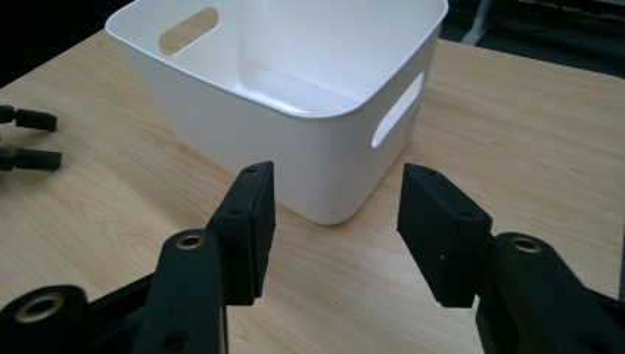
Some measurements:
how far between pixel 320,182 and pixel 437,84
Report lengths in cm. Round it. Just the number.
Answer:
26
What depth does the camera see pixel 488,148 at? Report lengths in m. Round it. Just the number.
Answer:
0.34
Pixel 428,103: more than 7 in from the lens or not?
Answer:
Yes.
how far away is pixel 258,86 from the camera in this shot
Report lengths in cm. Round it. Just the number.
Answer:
43
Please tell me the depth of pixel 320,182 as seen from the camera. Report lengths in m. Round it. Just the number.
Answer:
0.24
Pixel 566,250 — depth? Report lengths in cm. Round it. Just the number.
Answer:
27
